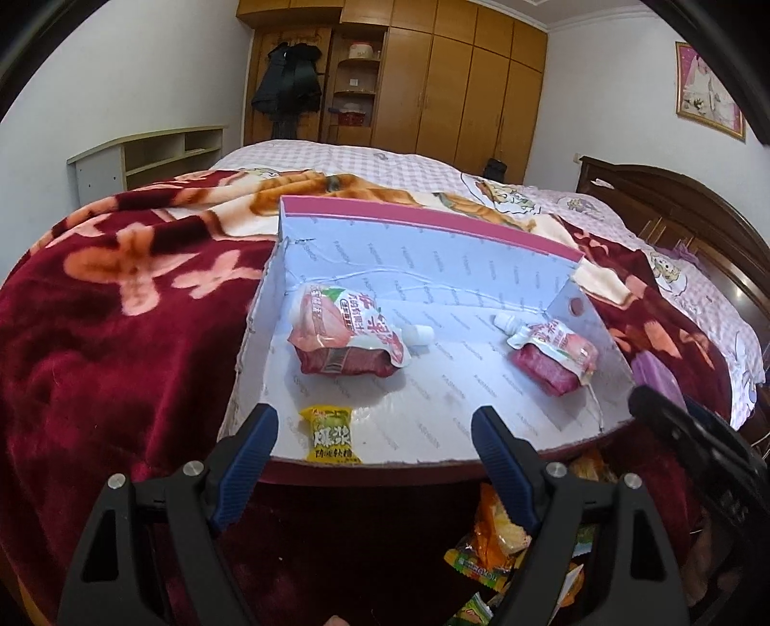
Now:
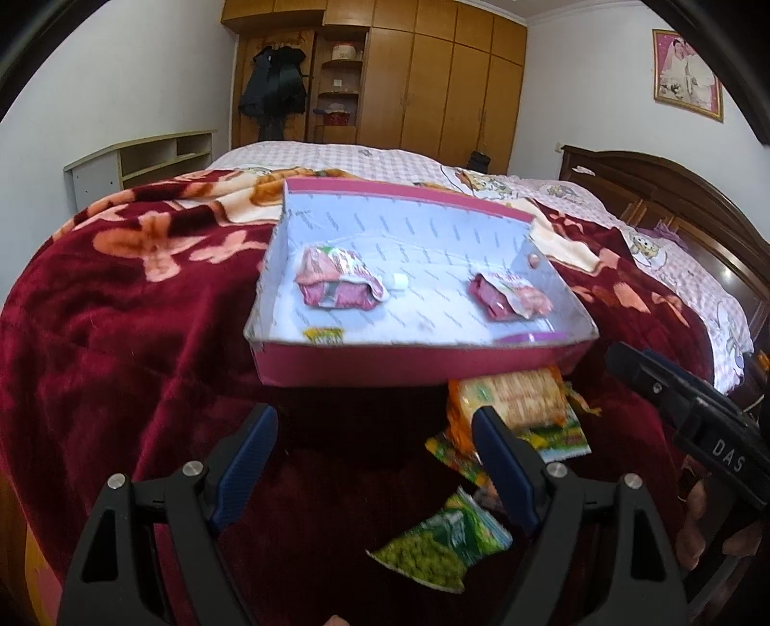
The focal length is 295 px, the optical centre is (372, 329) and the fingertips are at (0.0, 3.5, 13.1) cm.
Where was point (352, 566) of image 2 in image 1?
out of view
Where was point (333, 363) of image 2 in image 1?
[338, 476]
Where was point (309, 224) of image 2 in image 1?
[312, 254]
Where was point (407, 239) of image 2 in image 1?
[434, 276]
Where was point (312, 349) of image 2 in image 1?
[309, 469]
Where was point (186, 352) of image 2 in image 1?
[155, 433]
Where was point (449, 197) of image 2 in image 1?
[487, 227]
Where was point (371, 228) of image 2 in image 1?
[390, 261]
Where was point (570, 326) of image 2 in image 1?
[614, 392]
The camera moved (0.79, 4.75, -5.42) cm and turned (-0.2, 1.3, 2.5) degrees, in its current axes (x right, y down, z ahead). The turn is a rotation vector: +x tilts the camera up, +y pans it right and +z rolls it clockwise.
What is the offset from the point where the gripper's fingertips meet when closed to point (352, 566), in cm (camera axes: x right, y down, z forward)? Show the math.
Match in image 1: out of view, so can't triangulate
Depth ≈ 12.3 cm
Right of the camera ≈ -1.1 cm
Down from the camera ≈ 12.9 cm
From the fingertips = (right, down, depth) - fingertips = (-1.1, 12.9, 12.3) - (0.0, 3.5, 13.1) = (-1.1, 9.4, -0.8) cm
Is that point where the fingertips would close? no
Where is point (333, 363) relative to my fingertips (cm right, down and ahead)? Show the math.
Match in image 1: (338, 476)
Lens distortion: too large to triangulate
Depth ≈ 17.6 cm
Right of the camera = (x - centre x) · depth / focal length = (333 - 372) · 17.6 / 295 = -2.3 cm
Down from the camera = (y - centre y) · depth / focal length = (363 - 329) · 17.6 / 295 = 2.0 cm
From the fingertips = (right, down, depth) - fingertips = (-2.3, 2.0, 17.6) - (0.0, 3.5, 13.1) = (-2.3, -1.5, 4.5) cm
Is that point where the fingertips would close? no
